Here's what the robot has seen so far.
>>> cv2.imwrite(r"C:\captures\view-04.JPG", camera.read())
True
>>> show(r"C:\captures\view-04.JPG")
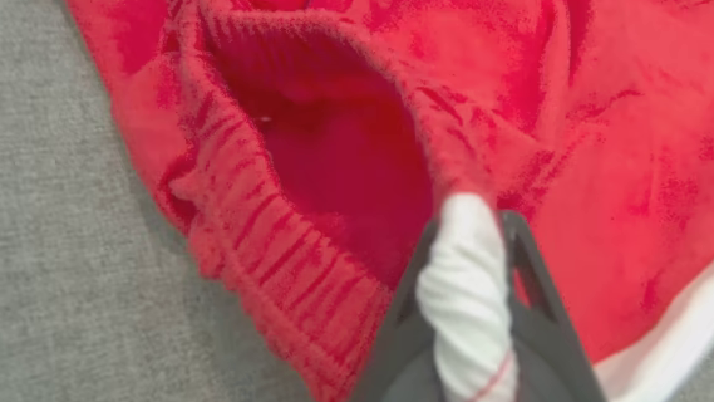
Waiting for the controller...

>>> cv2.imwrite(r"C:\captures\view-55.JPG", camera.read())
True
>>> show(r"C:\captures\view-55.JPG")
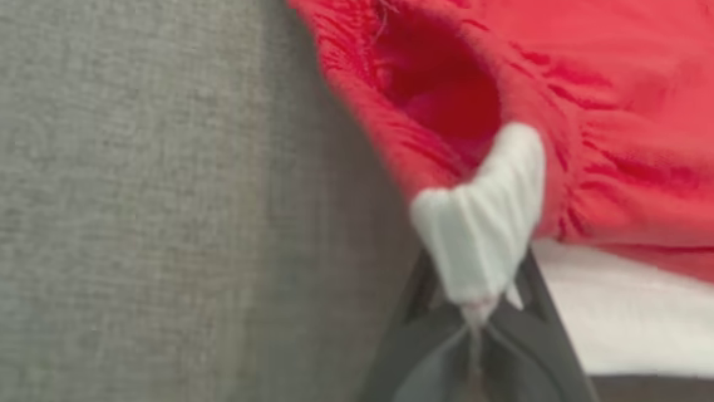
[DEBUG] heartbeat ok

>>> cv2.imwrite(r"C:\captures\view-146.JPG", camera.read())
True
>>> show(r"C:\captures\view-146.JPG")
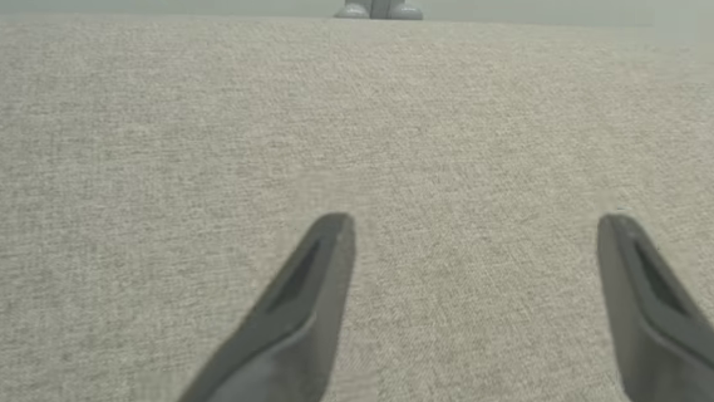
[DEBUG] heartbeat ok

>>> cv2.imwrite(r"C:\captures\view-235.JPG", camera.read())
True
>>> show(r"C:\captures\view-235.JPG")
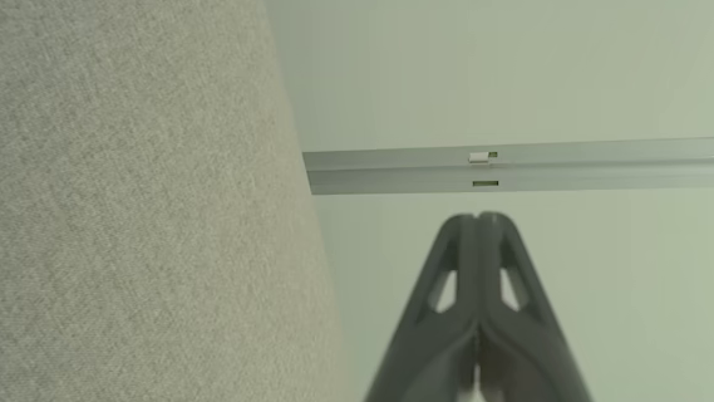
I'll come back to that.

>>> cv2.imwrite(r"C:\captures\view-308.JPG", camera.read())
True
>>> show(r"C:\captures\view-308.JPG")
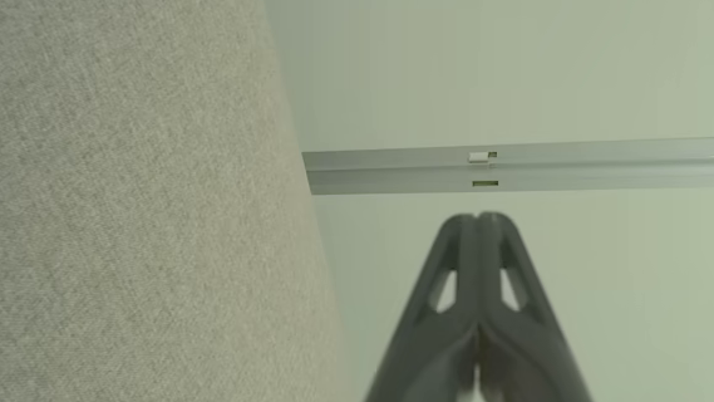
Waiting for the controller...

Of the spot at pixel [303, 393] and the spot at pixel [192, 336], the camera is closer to the spot at pixel [192, 336].
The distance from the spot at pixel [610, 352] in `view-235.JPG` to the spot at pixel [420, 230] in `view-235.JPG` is 36.6cm.
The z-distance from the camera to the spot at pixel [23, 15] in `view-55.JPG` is 14.3cm.
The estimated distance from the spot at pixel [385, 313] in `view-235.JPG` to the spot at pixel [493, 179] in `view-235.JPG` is 28.2cm.
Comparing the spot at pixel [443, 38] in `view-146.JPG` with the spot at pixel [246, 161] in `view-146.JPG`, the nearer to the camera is the spot at pixel [246, 161] in `view-146.JPG`.
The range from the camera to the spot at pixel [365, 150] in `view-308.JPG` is 78.0cm.
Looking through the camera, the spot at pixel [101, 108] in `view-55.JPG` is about 13.9cm away.
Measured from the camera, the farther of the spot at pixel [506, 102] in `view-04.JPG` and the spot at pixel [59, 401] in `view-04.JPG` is the spot at pixel [506, 102] in `view-04.JPG`.
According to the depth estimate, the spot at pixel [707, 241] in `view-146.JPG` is 21.8cm from the camera.
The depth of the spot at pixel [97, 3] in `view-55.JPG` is 15.1cm.
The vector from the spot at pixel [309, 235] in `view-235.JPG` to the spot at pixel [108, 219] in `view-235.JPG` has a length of 21.7cm.
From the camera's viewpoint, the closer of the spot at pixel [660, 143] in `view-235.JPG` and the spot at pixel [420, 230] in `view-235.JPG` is the spot at pixel [660, 143] in `view-235.JPG`.
